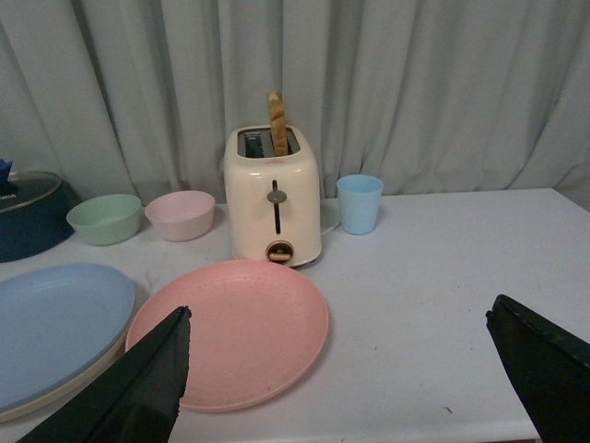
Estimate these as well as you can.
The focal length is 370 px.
Robot, how far are your fingertips from the pink plate at column 235, row 329? Reply in plain English.

The gap from the gripper tips to the pink plate at column 235, row 329 is around 37.3 cm.

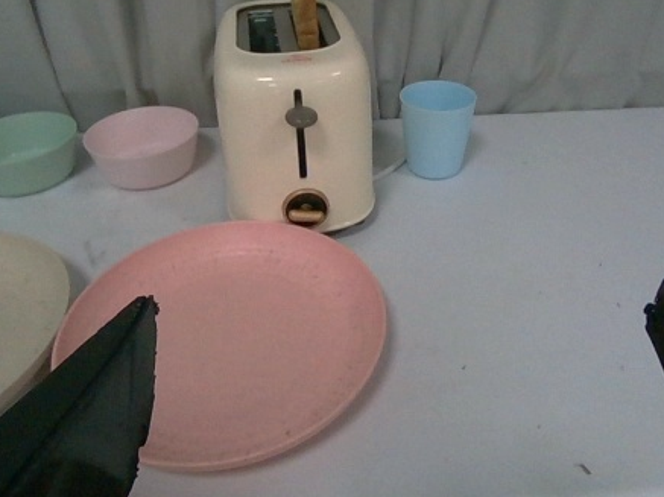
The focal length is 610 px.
Robot, how far are your fingertips from the pink plate at column 231, row 339? Reply in plain English.

The gap from the gripper tips to the pink plate at column 231, row 339 is around 36.9 cm.

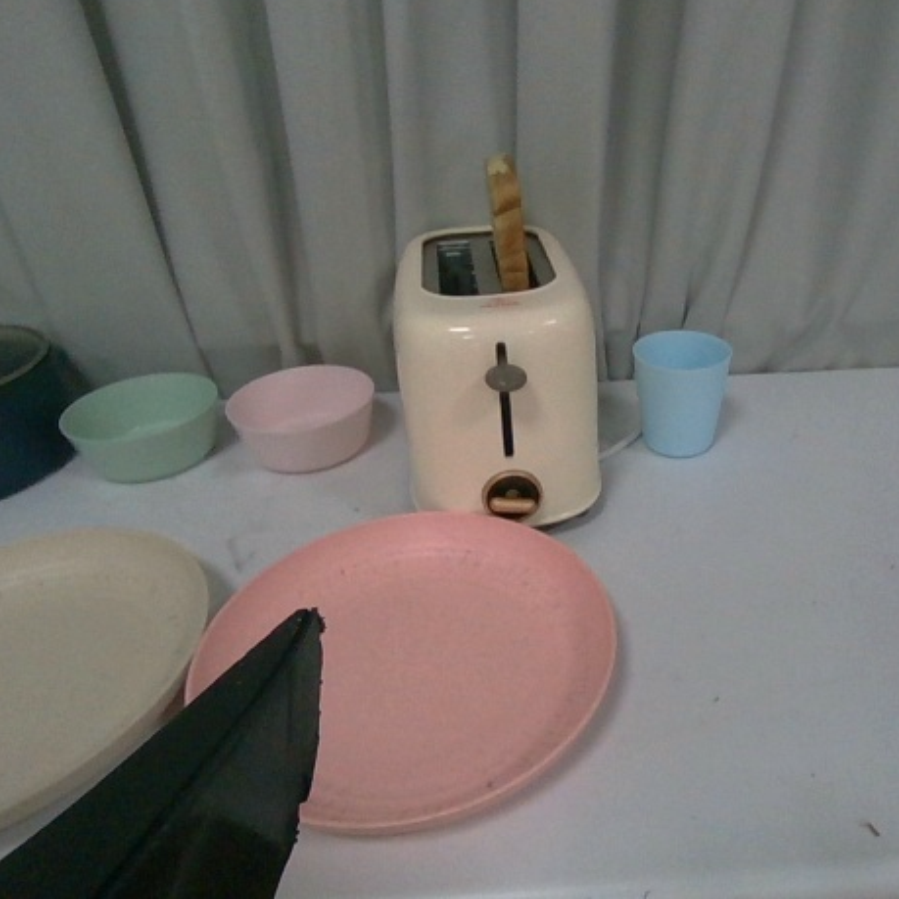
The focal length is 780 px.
Robot, how far are your fingertips from the pink plate at column 416, row 657? Reply in plain English.

The gap from the gripper tips to the pink plate at column 416, row 657 is around 37.5 cm.

